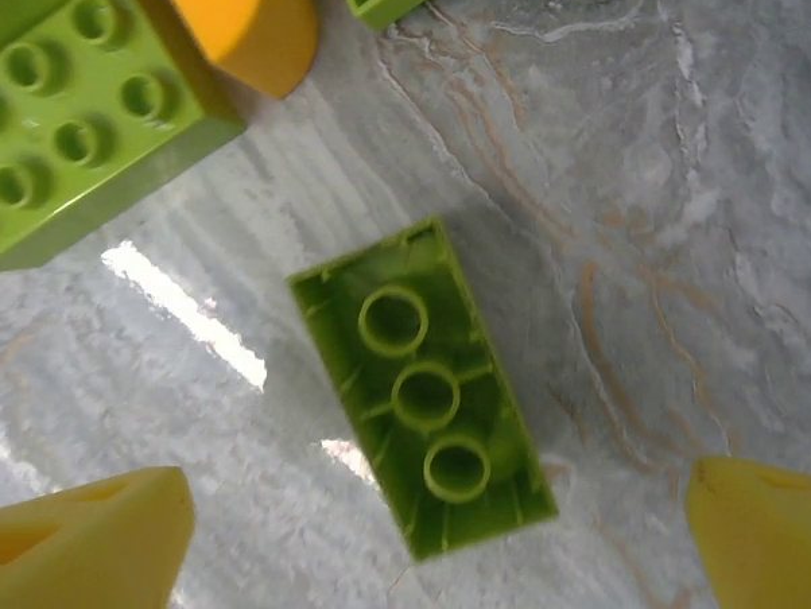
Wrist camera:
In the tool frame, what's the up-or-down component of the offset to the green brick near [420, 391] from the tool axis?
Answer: 4 millimetres up
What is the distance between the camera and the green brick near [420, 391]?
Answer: 112 millimetres
